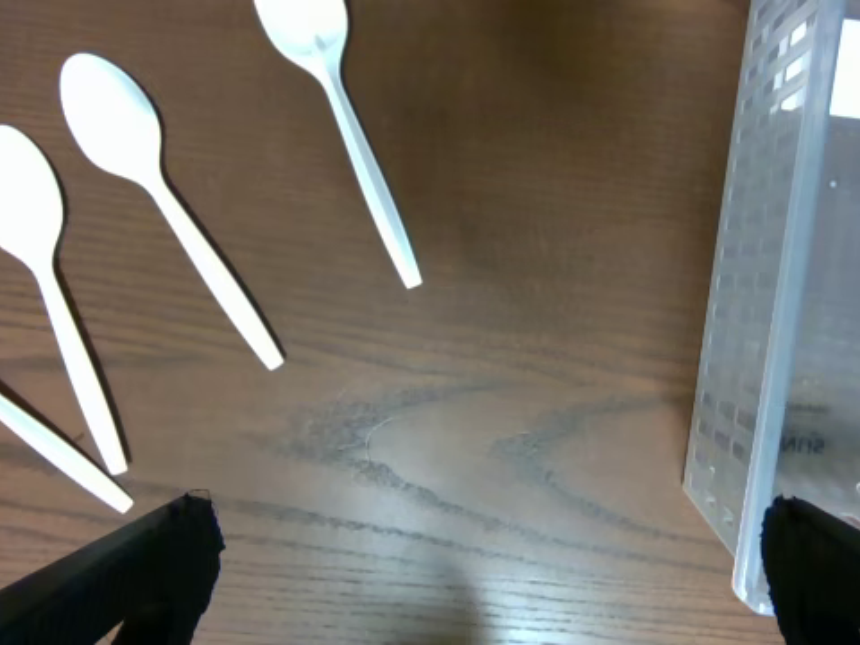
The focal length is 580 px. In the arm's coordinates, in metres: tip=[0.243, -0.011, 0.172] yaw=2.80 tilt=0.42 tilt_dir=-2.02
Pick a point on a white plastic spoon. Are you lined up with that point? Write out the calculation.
White plastic spoon: pixel (17, 185)
Where the gripper would land: (463, 377)
Gap right in the picture ≈ -0.206 m
Gap up in the picture ≈ 0.087 m
Picture right, in the arm's axes = (cos(yaw), sin(yaw)) = (cos(2.80), sin(2.80)) = (-0.942, 0.335)
Picture up, in the arm's axes = (-sin(yaw), cos(yaw)) = (-0.335, -0.942)
Move = gap right × picture right + gap up × picture up = -0.206 × (-0.942, 0.335) + 0.087 × (-0.335, -0.942) = (0.165, -0.151) m
Target = tip + move = (0.243, -0.011) + (0.165, -0.151) = (0.408, -0.162) m
Distance to move = √(0.165² + (-0.151)²) = 0.224 m
Lined up (within 0.02 m)? 0.224 ≥ 0.02, so no
